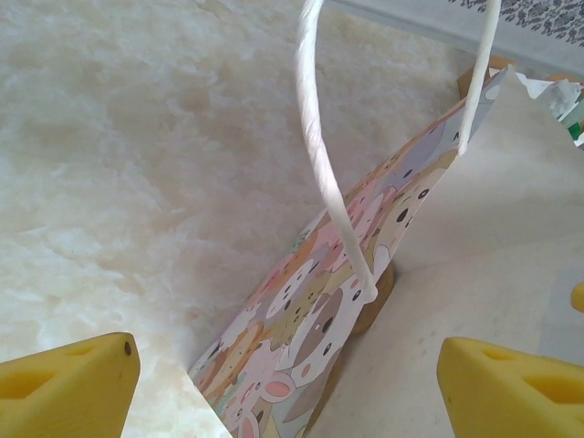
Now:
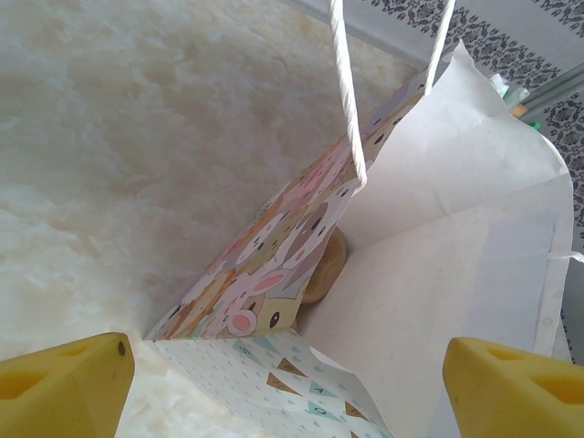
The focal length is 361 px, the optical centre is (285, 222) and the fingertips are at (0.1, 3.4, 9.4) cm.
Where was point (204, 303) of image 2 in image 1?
[234, 361]
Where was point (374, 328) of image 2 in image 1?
[419, 379]
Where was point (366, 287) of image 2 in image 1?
[412, 325]
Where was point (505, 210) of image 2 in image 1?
[575, 252]
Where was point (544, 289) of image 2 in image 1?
out of view
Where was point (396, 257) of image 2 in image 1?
[446, 292]
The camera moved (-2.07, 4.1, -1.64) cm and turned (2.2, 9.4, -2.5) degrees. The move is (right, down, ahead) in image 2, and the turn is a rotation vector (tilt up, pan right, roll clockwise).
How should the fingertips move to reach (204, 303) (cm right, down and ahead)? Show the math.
Same point in image 1: (234, 361)
Lens distortion: small
Corrected for the turn = (234, 361) rotated by (-2.2, -9.4, 2.5) degrees = (163, 379)
Shift in y = 379 − 303 = 76 px
Pixels from centre = 379 − 222 = 157 px
Depth = (focal length × move down − pixels from centre × move ahead) / shift = (361 × 4.1 − 157 × (-1.64)) / 76 = (1480.1 − (-257.48)) / 76 = 1737.58 / 76 = 22.9 cm
Right of the camera = (x − centre x) × depth / focal length = (204 − 285) × 22.9 / 361 = -5.1 cm
Down from the camera = (y − centre y) × depth / focal length = (303 − 222) × 22.9 / 361 = 5.1 cm
From the fingertips = (right, down, depth) − fingertips = (-5.1, 5.1, 22.9) − (0.1, 3.4, 9.4) = (-5.2, 1.7, 13.5) cm
Would the fingertips close on that exact spot? no
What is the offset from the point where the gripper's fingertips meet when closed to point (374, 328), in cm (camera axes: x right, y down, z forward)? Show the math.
Same point in image 1: (419, 379)
Lens distortion: small
Corrected for the turn = (419, 379) rotated by (-2.2, -9.4, 2.5) degrees = (350, 393)
Shift in y = 393 − 328 = 65 px
Pixels from centre = 393 − 222 = 171 px
Depth = (focal length × move down − pixels from centre × move ahead) / shift = (361 × 4.1 − 171 × (-1.64)) / 65 = (1480.1 − (-280.44)) / 65 = 1760.54 / 65 = 27.1 cm
Right of the camera = (x − centre x) × depth / focal length = (374 − 285) × 27.1 / 361 = 6.7 cm
Down from the camera = (y − centre y) × depth / focal length = (328 − 222) × 27.1 / 361 = 8.0 cm
From the fingertips = (right, down, depth) − fingertips = (6.7, 8.0, 27.1) − (0.1, 3.4, 9.4) = (6.6, 4.6, 17.7) cm
Would the fingertips close on that exact spot? no
